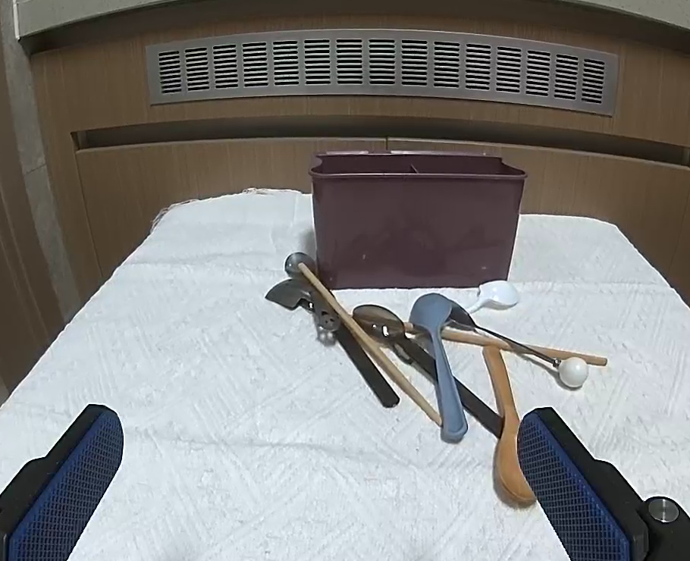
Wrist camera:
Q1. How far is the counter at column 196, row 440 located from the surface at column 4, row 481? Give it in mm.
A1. 134 mm or so.

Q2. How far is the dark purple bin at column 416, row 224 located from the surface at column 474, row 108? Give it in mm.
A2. 218 mm or so.

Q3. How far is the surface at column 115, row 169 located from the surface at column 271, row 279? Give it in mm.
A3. 335 mm or so.

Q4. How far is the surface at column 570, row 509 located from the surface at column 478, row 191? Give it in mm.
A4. 329 mm or so.

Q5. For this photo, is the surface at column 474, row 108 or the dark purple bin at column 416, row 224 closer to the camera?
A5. The dark purple bin at column 416, row 224 is closer.

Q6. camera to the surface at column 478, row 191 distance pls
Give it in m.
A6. About 0.378 m from the camera.

